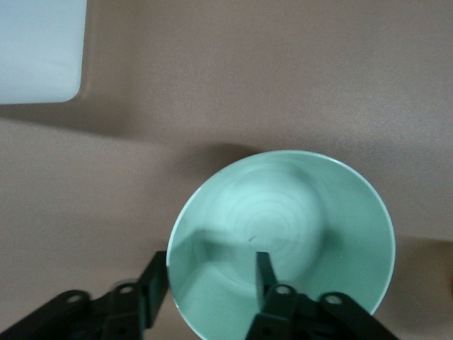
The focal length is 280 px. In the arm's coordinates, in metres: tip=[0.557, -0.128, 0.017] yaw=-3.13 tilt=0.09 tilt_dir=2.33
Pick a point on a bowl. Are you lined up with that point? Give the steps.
Bowl: pixel (297, 213)
Spot straight below the gripper: (211, 264)
Gap right in the image ≈ 0.058 m
Gap up in the image ≈ 0.030 m
Image right, in the arm's axes = (cos(yaw), sin(yaw)) = (cos(-3.13), sin(-3.13)) = (-1.000, -0.012)
Image up, in the arm's axes = (-sin(yaw), cos(yaw)) = (0.012, -1.000)
Move = gap right × image right + gap up × image up = 0.058 × (-1.000, -0.012) + 0.030 × (0.012, -1.000) = (-0.058, -0.031) m
Goal = tip + move = (0.557, -0.128) + (-0.058, -0.031) = (0.499, -0.159) m
Distance to move = √((-0.058)² + (-0.031)²) = 0.066 m
Lined up (within 0.02 m)? 0.066 ≥ 0.02, so no
